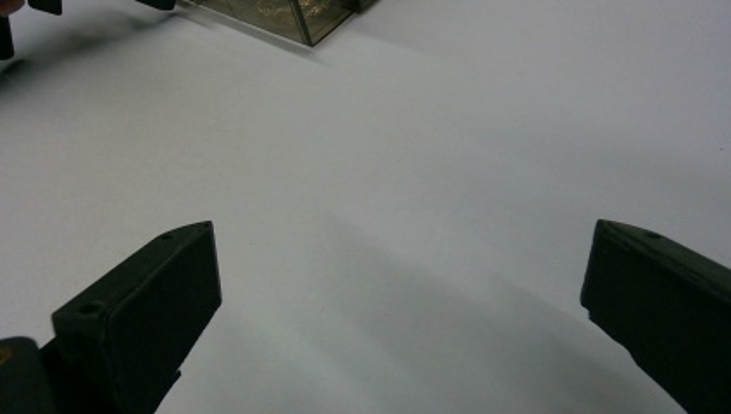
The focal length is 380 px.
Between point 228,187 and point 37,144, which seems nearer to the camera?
point 228,187

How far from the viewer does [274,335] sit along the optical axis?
0.13m

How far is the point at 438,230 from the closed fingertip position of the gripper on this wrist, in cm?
3.5

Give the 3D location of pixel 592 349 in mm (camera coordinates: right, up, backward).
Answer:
(67, -42, -110)

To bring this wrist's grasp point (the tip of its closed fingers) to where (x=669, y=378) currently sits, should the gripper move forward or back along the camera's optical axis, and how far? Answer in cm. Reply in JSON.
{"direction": "back", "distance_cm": 4.3}

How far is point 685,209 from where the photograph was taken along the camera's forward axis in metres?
0.13

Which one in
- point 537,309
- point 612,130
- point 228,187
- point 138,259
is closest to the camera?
point 138,259

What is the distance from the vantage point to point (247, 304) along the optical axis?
5.51 inches

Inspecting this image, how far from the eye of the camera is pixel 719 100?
0.490ft

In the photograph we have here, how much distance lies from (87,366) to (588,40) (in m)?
0.22

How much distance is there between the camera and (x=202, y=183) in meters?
0.18

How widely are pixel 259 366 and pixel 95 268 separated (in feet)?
0.31

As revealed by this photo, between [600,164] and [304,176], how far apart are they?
0.12 m

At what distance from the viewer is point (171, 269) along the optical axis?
7.2 centimetres

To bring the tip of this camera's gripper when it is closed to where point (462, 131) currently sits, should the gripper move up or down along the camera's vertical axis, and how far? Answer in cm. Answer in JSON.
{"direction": "up", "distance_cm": 4.0}

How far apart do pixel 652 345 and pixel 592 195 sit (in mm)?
78

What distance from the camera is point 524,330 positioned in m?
0.12

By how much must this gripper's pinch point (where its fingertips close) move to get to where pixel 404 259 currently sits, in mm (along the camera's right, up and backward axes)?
(6, -13, -25)

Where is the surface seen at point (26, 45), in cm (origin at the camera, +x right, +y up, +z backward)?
(-28.0, 13.3, -30.9)

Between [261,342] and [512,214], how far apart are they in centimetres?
10.2

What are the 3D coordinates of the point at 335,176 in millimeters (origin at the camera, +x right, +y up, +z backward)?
(-13, 13, -166)

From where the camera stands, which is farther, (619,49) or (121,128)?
(121,128)

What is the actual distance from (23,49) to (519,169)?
39.3 centimetres

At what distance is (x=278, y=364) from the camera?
0.411ft

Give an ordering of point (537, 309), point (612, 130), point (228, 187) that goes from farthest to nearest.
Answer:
point (228, 187) > point (612, 130) > point (537, 309)

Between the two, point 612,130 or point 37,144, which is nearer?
point 612,130

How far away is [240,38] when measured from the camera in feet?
0.81
